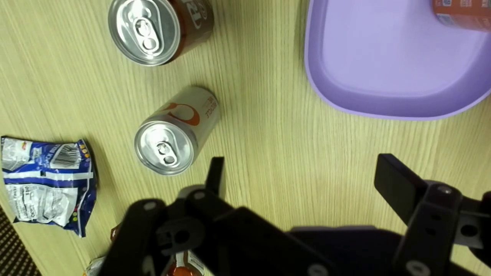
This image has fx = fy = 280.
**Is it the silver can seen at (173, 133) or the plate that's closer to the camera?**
silver can

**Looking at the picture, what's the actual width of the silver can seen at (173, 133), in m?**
0.051

